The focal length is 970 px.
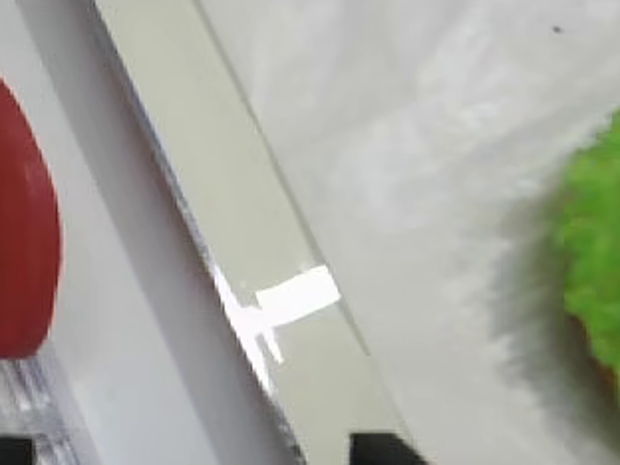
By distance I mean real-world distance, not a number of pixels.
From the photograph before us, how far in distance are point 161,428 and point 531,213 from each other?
0.13m

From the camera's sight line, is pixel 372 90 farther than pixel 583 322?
Yes

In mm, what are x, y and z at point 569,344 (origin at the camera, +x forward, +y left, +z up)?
(289, -73, -32)

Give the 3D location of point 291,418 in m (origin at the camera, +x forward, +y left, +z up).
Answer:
(0.281, 0.005, -0.054)

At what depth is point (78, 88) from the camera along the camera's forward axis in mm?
307

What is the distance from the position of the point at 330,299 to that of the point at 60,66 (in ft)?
0.38

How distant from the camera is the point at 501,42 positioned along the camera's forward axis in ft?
1.02

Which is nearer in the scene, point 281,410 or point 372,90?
point 281,410

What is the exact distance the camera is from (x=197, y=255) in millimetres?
295

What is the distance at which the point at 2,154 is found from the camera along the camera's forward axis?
225 mm

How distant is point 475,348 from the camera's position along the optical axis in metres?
0.29

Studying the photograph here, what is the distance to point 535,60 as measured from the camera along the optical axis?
1.018 ft

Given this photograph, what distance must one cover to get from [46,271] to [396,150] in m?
0.12

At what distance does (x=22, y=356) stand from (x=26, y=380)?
0.04 meters

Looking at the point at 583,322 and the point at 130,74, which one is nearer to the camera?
the point at 583,322

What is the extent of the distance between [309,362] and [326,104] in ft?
0.26

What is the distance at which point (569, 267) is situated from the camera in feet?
0.89

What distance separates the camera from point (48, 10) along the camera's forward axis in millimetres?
313

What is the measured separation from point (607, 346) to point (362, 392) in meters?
0.07

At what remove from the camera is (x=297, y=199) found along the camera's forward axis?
0.30 m

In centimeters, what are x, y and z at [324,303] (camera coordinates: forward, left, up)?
(29.0, -0.4, -2.1)
